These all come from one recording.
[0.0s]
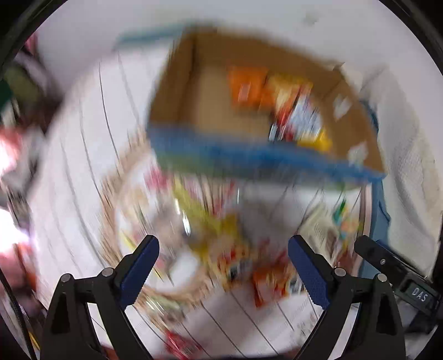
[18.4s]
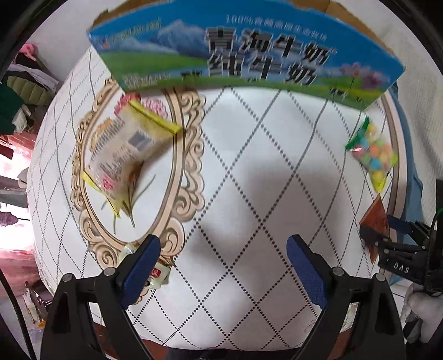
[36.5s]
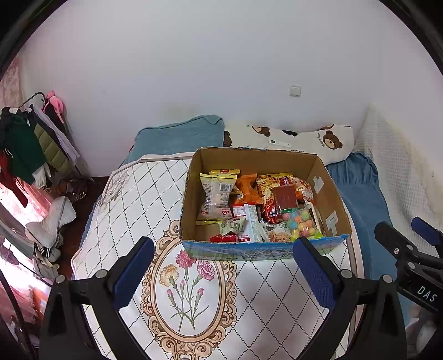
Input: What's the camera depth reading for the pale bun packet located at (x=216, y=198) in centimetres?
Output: 37.9 centimeters or so.
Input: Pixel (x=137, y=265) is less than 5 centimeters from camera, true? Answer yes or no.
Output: No
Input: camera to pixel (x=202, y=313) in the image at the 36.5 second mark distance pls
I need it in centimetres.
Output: It's about 27.4 centimeters away.
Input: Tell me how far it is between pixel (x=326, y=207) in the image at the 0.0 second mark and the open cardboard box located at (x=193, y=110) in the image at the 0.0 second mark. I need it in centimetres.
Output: I'd say 26.9 centimeters.
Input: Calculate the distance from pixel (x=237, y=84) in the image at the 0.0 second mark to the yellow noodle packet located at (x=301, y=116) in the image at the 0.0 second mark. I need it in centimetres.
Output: About 12.0 centimeters.
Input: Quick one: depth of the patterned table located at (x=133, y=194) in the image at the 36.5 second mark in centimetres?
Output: I'd estimate 45.1 centimeters.
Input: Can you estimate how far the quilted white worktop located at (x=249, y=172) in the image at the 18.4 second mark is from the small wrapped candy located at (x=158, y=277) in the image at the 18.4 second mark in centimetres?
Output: Roughly 15.3 centimeters.
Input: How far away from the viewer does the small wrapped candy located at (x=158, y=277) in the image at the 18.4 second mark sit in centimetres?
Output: I'd estimate 16.4 centimeters.
